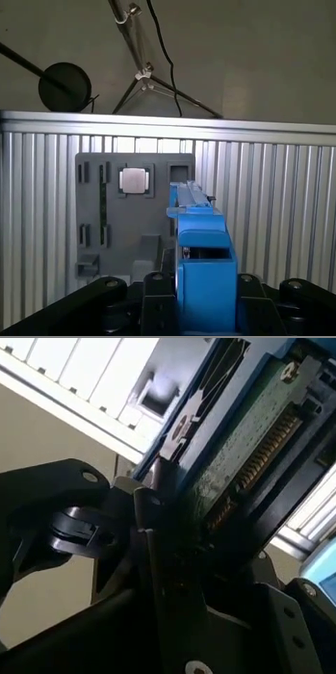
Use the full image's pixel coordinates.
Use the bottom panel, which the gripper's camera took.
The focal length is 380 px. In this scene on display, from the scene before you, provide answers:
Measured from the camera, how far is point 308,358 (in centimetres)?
9.4

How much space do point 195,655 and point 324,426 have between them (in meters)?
0.063

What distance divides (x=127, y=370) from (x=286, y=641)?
41.4 centimetres

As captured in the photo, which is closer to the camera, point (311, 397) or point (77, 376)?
point (311, 397)

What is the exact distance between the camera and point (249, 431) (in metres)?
0.108

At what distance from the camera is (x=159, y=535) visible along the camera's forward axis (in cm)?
9.6

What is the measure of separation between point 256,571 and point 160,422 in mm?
374

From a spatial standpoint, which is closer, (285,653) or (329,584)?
(285,653)

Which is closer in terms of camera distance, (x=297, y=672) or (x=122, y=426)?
(x=297, y=672)

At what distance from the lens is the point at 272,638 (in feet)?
0.267

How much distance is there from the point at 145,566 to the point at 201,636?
0.069ft

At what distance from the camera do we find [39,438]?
4.403ft

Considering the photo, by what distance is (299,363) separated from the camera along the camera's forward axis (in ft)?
0.323

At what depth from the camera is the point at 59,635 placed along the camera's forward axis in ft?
0.218

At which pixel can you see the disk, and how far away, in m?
[253,436], 0.105 m

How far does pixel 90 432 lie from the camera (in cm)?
47.7

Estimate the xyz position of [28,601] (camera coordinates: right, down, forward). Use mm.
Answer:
(-596, 408, 1623)

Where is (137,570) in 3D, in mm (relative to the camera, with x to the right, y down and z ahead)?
(-7, 16, 91)
